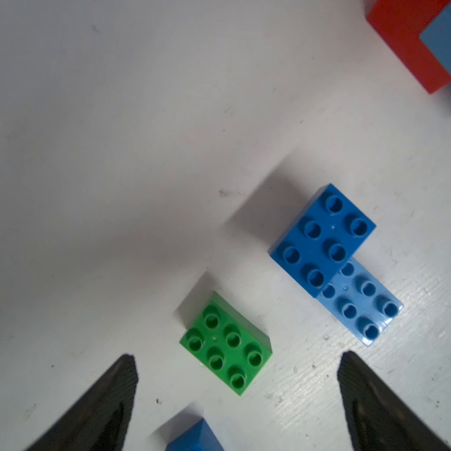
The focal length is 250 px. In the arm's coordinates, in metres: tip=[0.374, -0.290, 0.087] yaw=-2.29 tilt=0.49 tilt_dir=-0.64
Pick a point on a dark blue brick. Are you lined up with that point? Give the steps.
Dark blue brick: pixel (323, 238)
Going straight down, the gripper lands at: (239, 303)
Gap right in the image ~ 0.045 m
Gap up in the image ~ 0.042 m
Image right, in the arm's axes = (cos(yaw), sin(yaw)) = (cos(-2.29), sin(-2.29)) = (-0.659, -0.752)
Image up, in the arm's axes = (-sin(yaw), cos(yaw)) = (0.752, -0.659)
Move = gap right * image right + gap up * image up = 0.045 * (-0.659, -0.752) + 0.042 * (0.752, -0.659) = (0.002, -0.062) m
Target = tip + move = (0.374, -0.290) + (0.002, -0.062) = (0.376, -0.352) m
Distance to move = sqrt(0.002**2 + (-0.062)**2) = 0.062 m
Lined up (within 0.02 m)? 0.062 >= 0.02, so no
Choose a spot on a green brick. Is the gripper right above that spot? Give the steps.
Green brick: pixel (226, 343)
Going straight down, the gripper lands at: (239, 303)
Gap right in the image ~ -0.007 m
Gap up in the image ~ -0.016 m
Image right, in the arm's axes = (cos(yaw), sin(yaw)) = (cos(-2.29), sin(-2.29)) = (-0.659, -0.752)
Image up, in the arm's axes = (-sin(yaw), cos(yaw)) = (0.752, -0.659)
Move = gap right * image right + gap up * image up = -0.007 * (-0.659, -0.752) + (-0.016) * (0.752, -0.659) = (-0.007, 0.016) m
Target = tip + move = (0.374, -0.290) + (-0.007, 0.016) = (0.367, -0.274) m
Distance to move = sqrt((-0.007)**2 + 0.016**2) = 0.017 m
Lined up (within 0.02 m)? 0.017 < 0.02, so yes
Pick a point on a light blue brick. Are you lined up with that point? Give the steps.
Light blue brick: pixel (363, 304)
Going straight down, the gripper lands at: (239, 303)
Gap right in the image ~ 0.073 m
Gap up in the image ~ 0.004 m
Image right, in the arm's axes = (cos(yaw), sin(yaw)) = (cos(-2.29), sin(-2.29)) = (-0.659, -0.752)
Image up, in the arm's axes = (-sin(yaw), cos(yaw)) = (0.752, -0.659)
Move = gap right * image right + gap up * image up = 0.073 * (-0.659, -0.752) + 0.004 * (0.752, -0.659) = (-0.045, -0.058) m
Target = tip + move = (0.374, -0.290) + (-0.045, -0.058) = (0.329, -0.348) m
Distance to move = sqrt((-0.045)**2 + (-0.058)**2) = 0.073 m
Lined up (within 0.02 m)? 0.073 >= 0.02, so no
